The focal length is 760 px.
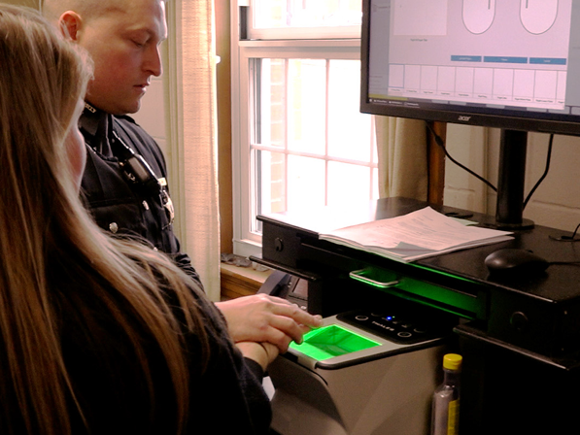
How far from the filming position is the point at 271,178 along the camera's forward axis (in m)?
2.67

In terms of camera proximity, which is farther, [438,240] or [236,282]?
[236,282]

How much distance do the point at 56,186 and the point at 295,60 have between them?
1768mm

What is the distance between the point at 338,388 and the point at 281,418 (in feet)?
0.59

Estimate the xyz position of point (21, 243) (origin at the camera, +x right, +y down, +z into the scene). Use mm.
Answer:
(-260, 25, 735)

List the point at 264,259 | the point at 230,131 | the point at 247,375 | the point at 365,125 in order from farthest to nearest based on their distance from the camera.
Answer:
the point at 230,131 → the point at 365,125 → the point at 264,259 → the point at 247,375

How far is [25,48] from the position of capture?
2.50ft

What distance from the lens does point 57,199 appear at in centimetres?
78

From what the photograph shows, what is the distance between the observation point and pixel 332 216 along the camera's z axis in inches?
59.3

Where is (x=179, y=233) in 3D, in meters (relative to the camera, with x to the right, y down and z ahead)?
(-0.39, 0.06, 2.66)

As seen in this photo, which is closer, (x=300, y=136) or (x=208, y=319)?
(x=208, y=319)

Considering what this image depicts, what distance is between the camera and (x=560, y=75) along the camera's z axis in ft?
4.10

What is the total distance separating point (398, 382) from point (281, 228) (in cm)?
42

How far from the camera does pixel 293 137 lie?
2.54 meters

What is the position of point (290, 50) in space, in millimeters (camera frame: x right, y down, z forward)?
(3, -529, 2422)

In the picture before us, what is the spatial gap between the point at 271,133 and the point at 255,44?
1.00 feet

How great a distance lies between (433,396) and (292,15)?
5.13ft

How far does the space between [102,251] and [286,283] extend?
79cm

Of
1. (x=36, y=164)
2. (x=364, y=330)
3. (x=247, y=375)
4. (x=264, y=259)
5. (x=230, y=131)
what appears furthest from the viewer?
(x=230, y=131)

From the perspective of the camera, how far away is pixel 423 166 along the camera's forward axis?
1.77m

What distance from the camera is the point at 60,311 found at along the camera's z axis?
0.76 m

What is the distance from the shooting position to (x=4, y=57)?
29.5 inches

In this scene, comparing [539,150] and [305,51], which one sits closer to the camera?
[539,150]
